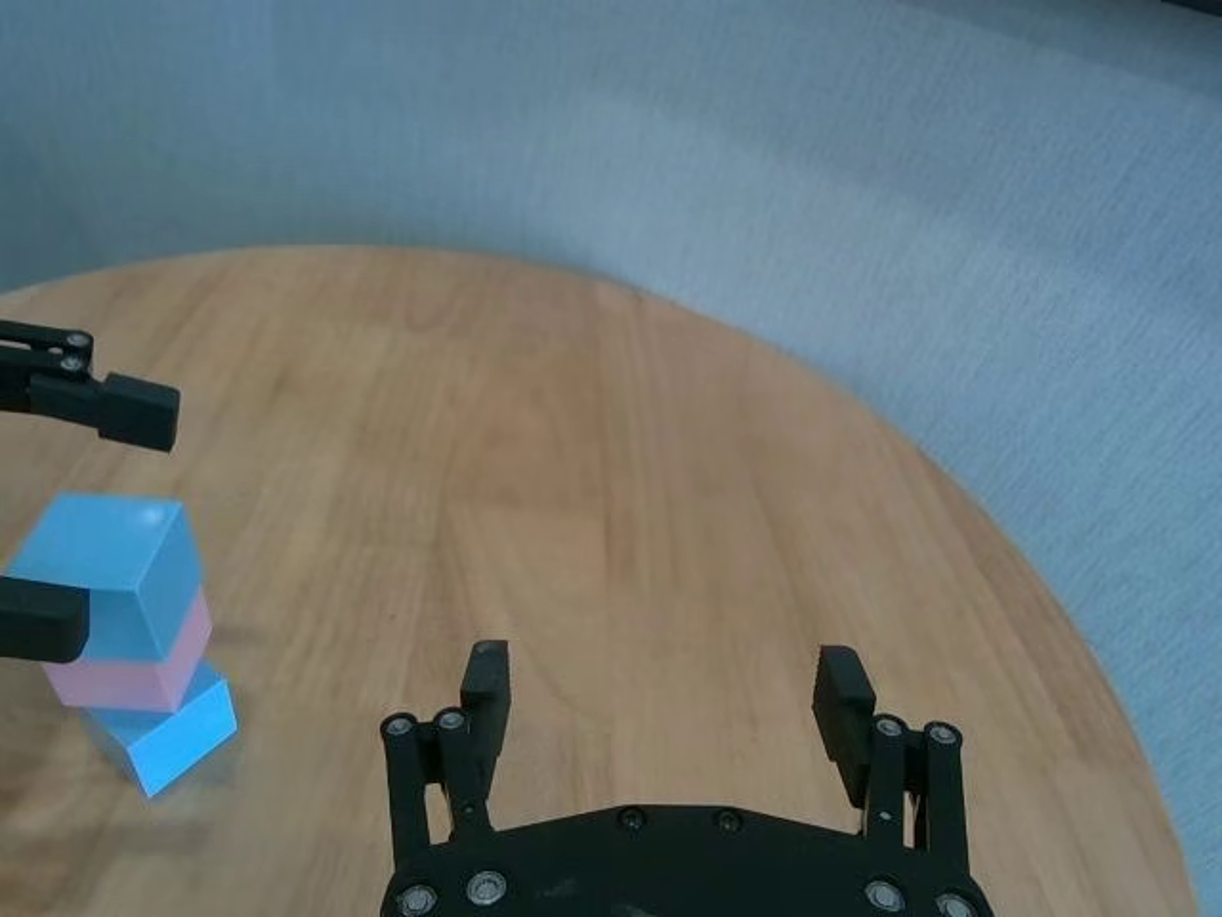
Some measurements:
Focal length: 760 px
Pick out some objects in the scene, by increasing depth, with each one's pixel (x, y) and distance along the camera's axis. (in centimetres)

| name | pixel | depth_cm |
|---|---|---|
| blue cube | [138, 560] | 18.1 |
| pink block | [161, 686] | 20.0 |
| blue cube | [155, 749] | 21.4 |

